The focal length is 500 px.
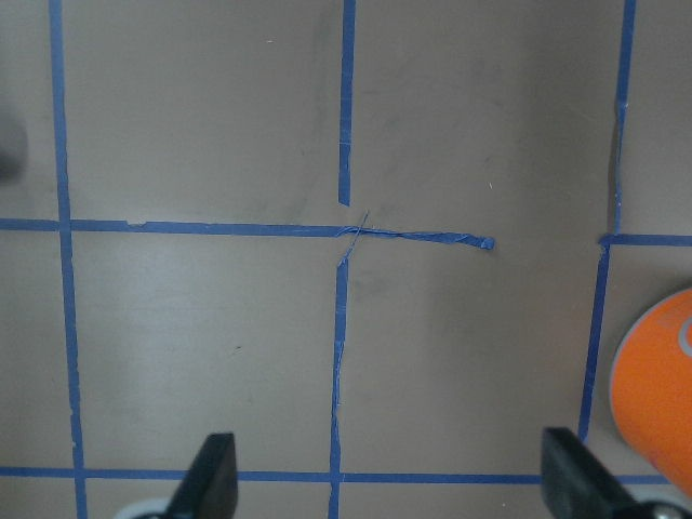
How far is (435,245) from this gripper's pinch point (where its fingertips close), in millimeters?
303

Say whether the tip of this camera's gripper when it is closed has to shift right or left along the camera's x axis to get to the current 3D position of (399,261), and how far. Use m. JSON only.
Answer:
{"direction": "right", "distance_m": 0.034}

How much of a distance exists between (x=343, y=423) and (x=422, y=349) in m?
0.102

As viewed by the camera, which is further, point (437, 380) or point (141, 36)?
point (437, 380)

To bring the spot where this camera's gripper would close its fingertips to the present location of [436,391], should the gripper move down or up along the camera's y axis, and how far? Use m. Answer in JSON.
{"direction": "down", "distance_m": 0.064}

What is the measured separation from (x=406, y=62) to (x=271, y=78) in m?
0.114

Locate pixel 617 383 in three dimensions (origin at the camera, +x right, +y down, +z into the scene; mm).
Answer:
(241, 109, 447)

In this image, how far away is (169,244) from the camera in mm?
442

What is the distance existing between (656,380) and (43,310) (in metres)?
0.524

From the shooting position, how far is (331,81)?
42.4 centimetres

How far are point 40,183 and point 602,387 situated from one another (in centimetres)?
54.0

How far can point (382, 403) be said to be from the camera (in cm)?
46.9

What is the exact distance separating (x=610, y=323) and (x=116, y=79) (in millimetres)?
486

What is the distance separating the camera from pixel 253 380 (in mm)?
463

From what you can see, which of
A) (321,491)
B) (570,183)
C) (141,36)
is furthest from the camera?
(321,491)

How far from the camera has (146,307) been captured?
1.477ft

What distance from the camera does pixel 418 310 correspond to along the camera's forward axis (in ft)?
1.496

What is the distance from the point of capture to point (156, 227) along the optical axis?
1.440ft

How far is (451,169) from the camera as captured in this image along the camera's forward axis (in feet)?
1.434

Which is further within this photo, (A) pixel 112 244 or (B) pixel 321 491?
(B) pixel 321 491

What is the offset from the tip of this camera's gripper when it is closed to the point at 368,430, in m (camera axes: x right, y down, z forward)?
(0.007, 0.102, 0.312)

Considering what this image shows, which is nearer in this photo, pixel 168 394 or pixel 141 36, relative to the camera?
pixel 141 36

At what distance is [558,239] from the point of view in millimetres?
449

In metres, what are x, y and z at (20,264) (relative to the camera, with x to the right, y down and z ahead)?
(-0.289, 0.003, 0.442)

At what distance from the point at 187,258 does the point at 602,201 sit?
371 mm

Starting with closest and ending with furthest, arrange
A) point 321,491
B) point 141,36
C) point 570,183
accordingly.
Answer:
point 141,36
point 570,183
point 321,491

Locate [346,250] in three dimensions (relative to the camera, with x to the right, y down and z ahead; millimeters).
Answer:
(-1, -10, 446)
